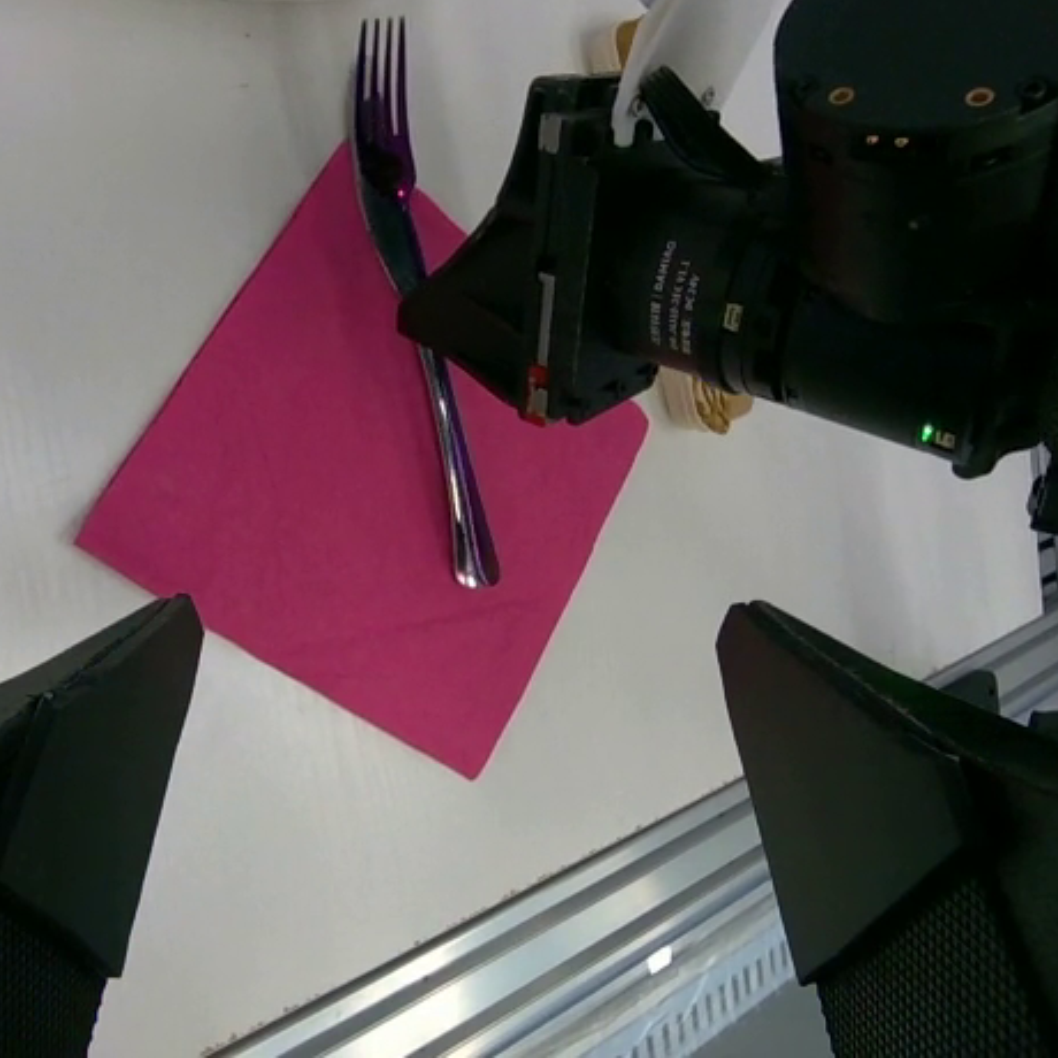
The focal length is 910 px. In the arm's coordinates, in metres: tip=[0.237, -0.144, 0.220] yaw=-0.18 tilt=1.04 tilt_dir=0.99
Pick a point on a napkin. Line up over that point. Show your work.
Napkin: at (279, 495)
Going straight down, the gripper lands at: (141, 582)
Error right in the image ≈ 0.051 m
Error up in the image ≈ 0.033 m
Image right, in the arm's axes = (cos(yaw), sin(yaw)) = (cos(-0.18), sin(-0.18)) = (0.984, -0.179)
Image up, in the arm's axes = (-sin(yaw), cos(yaw)) = (0.179, 0.984)
Move = error right × image right + error up × image up = 0.051 × (0.984, -0.179) + 0.033 × (0.179, 0.984) = (0.056, 0.023) m
Goal = tip + move = (0.237, -0.144) + (0.056, 0.023) = (0.293, -0.121) m
Distance to move = √(0.056² + 0.023²) = 0.061 m
Lined up before moving (within 0.02 m)? 0.061 ≥ 0.02, so no
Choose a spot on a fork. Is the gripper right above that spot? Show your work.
Fork: at (380, 97)
Going straight down, the gripper lands at: (141, 582)
Error right in the image ≈ 0.089 m
Error up in the image ≈ 0.197 m
Image right, in the arm's axes = (cos(yaw), sin(yaw)) = (cos(-0.18), sin(-0.18)) = (0.984, -0.179)
Image up, in the arm's axes = (-sin(yaw), cos(yaw)) = (0.179, 0.984)
Move = error right × image right + error up × image up = 0.089 × (0.984, -0.179) + 0.197 × (0.179, 0.984) = (0.123, 0.178) m
Goal = tip + move = (0.237, -0.144) + (0.123, 0.178) = (0.360, 0.034) m
Distance to move = √(0.123² + 0.178²) = 0.216 m
Lined up (within 0.02 m)? 0.216 ≥ 0.02, so no
